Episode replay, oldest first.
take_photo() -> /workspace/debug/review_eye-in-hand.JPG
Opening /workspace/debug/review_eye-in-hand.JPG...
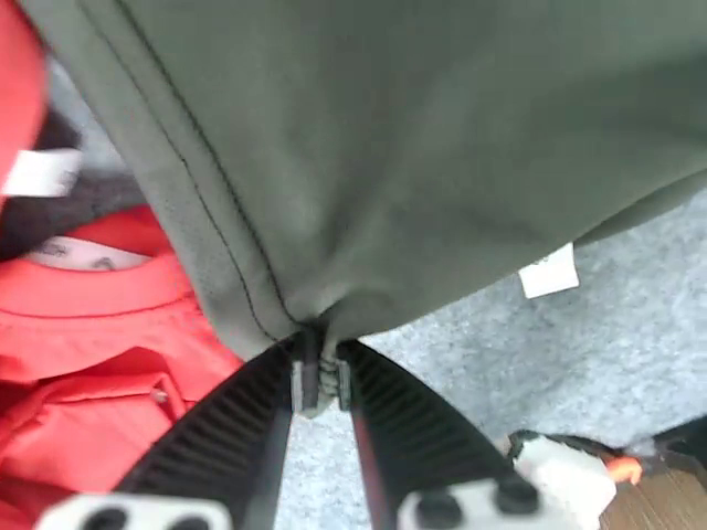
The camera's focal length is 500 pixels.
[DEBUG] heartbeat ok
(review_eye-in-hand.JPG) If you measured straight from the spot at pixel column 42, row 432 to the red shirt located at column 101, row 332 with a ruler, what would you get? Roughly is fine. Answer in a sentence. As the crow flies, the spot at pixel column 42, row 432 to the red shirt located at column 101, row 332 is 5 cm.
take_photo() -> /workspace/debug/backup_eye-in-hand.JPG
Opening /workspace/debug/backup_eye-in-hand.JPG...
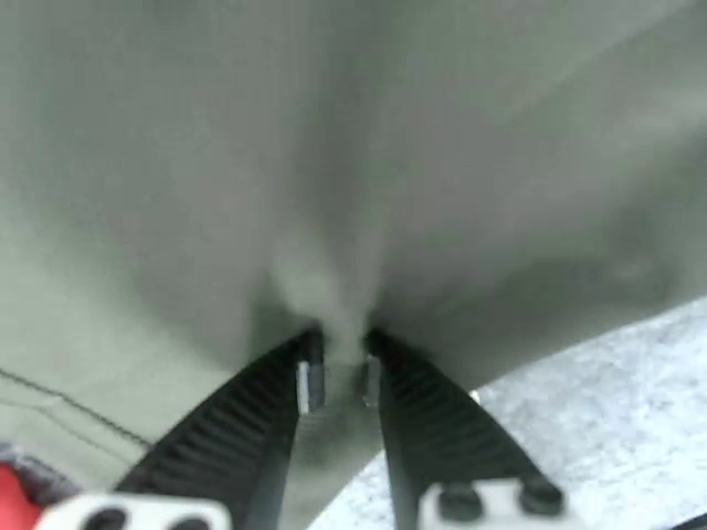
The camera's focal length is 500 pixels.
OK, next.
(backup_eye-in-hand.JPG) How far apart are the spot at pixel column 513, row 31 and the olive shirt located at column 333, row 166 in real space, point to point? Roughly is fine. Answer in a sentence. As the crow flies, the spot at pixel column 513, row 31 to the olive shirt located at column 333, row 166 is 5 cm.
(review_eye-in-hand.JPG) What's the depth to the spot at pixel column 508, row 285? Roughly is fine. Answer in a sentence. The camera sees the spot at pixel column 508, row 285 at a depth of 18 cm.
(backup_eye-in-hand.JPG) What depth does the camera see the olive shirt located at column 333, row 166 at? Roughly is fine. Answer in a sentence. The image puts the olive shirt located at column 333, row 166 at a depth of 11 cm.
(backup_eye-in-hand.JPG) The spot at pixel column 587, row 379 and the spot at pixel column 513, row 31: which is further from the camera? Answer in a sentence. Between the spot at pixel column 513, row 31 and the spot at pixel column 587, row 379, the one that lies farther from the camera is the spot at pixel column 587, row 379.
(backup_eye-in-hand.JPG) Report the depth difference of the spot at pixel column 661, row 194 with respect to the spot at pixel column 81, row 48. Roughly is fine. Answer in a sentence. The spot at pixel column 661, row 194 is farther from the camera than the spot at pixel column 81, row 48 by 3 cm.
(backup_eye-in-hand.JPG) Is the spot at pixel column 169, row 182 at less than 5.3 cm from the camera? No
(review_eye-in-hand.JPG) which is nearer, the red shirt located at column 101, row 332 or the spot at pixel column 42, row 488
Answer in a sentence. When the red shirt located at column 101, row 332 and the spot at pixel column 42, row 488 are compared by distance to the camera, the closer is the red shirt located at column 101, row 332.
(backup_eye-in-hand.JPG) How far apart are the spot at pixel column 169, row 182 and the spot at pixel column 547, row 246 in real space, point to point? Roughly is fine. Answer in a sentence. Measured in 3D, the distance from the spot at pixel column 169, row 182 to the spot at pixel column 547, row 246 is 9 cm.
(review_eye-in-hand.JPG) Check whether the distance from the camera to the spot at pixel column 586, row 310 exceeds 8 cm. Yes
